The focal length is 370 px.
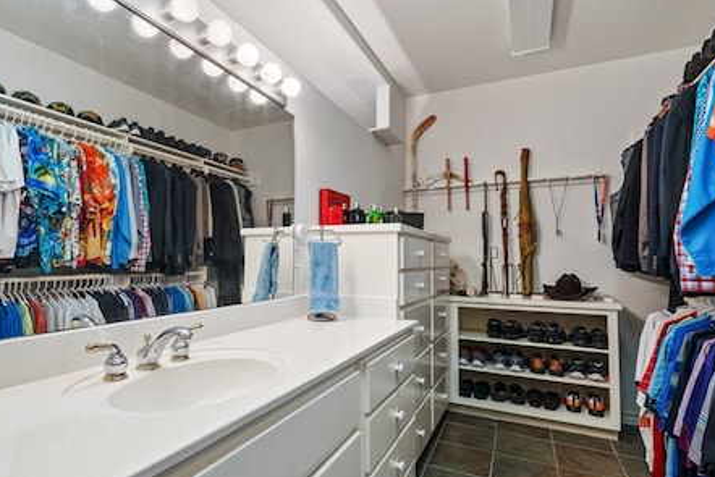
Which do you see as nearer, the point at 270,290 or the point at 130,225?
the point at 130,225

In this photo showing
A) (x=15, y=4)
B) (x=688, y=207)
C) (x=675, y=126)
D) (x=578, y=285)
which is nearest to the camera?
(x=15, y=4)

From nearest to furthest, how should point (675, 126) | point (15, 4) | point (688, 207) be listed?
point (15, 4), point (688, 207), point (675, 126)

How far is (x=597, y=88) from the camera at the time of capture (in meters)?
3.08

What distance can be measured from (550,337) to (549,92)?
1881mm

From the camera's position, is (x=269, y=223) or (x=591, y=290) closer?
(x=269, y=223)

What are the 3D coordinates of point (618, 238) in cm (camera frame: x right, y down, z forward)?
(139, 3, 218)

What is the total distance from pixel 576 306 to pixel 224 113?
2.36 metres

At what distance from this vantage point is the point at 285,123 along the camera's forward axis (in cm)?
179

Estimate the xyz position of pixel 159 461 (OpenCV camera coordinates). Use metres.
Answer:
(-0.26, 0.30, 0.43)

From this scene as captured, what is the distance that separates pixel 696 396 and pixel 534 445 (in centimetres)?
119

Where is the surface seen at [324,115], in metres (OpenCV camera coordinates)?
(-0.21, -0.68, 2.17)

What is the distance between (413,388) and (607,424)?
159 cm

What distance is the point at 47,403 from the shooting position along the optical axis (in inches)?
23.9

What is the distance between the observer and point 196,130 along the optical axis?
1309mm

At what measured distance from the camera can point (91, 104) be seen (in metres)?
0.98

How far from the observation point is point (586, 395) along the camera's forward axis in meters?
2.65

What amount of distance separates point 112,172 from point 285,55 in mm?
1188

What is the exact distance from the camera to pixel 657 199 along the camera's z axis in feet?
5.66

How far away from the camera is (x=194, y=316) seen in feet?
3.83

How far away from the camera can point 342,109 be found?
2405 mm

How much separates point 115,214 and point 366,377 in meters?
0.88
